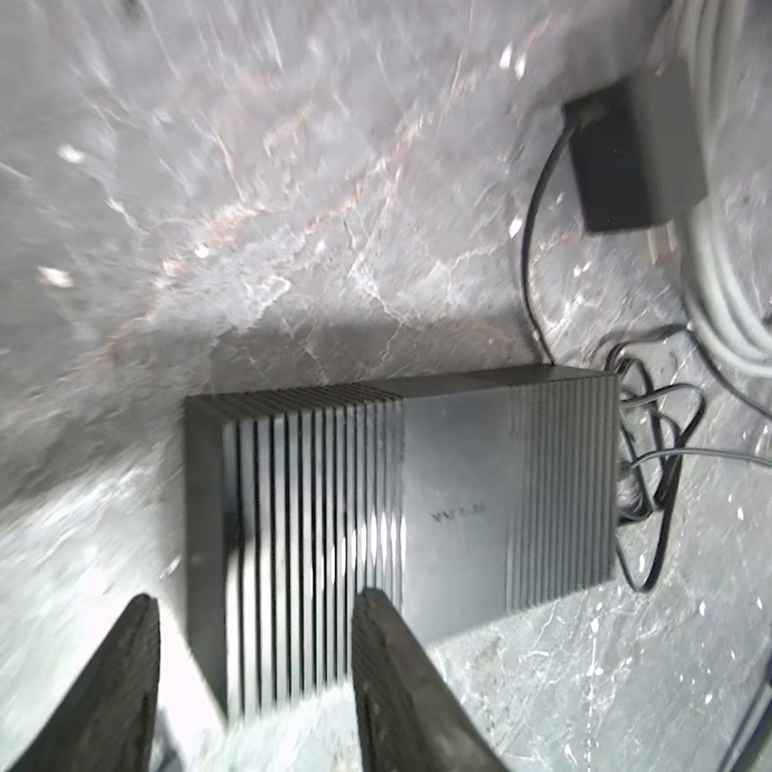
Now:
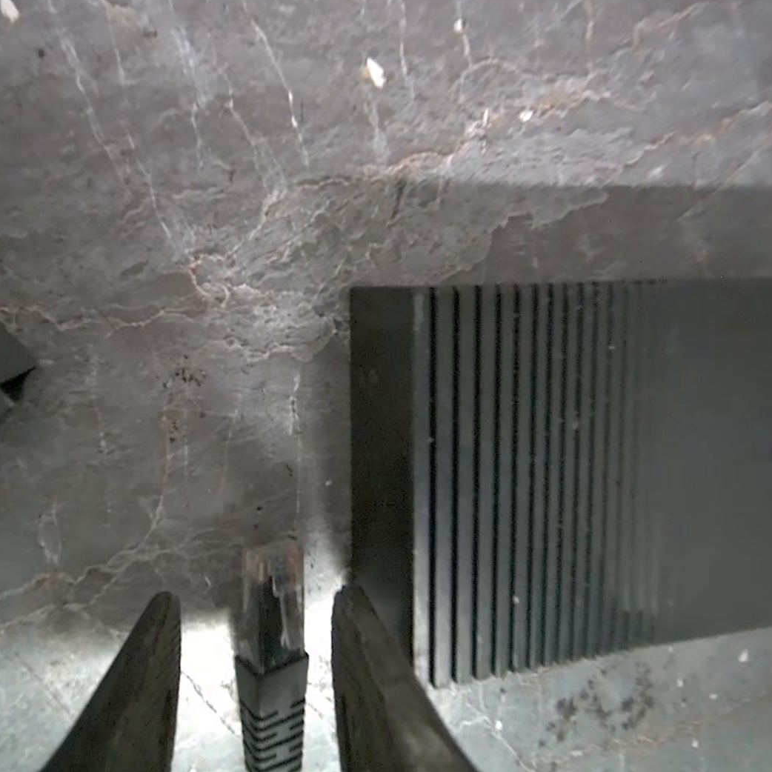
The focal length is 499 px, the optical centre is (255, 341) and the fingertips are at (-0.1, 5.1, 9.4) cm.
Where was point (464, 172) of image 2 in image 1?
[167, 320]
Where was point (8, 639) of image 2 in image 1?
out of view
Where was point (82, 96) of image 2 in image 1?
out of view
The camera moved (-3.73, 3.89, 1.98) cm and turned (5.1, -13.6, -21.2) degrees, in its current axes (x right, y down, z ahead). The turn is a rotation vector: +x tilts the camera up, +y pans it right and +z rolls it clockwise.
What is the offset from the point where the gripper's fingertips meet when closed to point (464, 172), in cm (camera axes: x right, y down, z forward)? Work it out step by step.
Match in image 1: (167, 320)
Lens distortion: small
Corrected for the turn = (167, 320) rotated by (-5.1, 13.6, 21.2) degrees = (289, 355)
Disparity in y = 355 − 172 = 183 px
Pixels from centre = 355 − 341 = 14 px
Depth = (focal length × move down − pixels from centre × move ahead) / disparity = (499 × 3.89 − 14 × 1.98) / 183 = (1941.11 − 27.72) / 183 = 1913.39 / 183 = 10.5 cm
Right of the camera ≈ 4.4 cm
Down from the camera ≈ -3.3 cm
Offset = (right, down, depth) − fingertips = (4.4, -3.3, 10.5) − (-0.1, 5.1, 9.4) = (4.5, -8.4, 1.1) cm
Between the fingers? no
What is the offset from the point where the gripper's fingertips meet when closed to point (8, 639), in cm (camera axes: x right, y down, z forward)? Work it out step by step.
Match in image 1: out of view, so can't triangulate
Depth by eye ≈ 10.1 cm
Right of the camera ≈ -5.0 cm
Down from the camera ≈ 5.6 cm
Offset = (right, down, depth) − fingertips = (-5.0, 5.6, 10.1) − (-0.1, 5.1, 9.4) = (-4.9, 0.5, 0.7) cm
Between the fingers? maybe
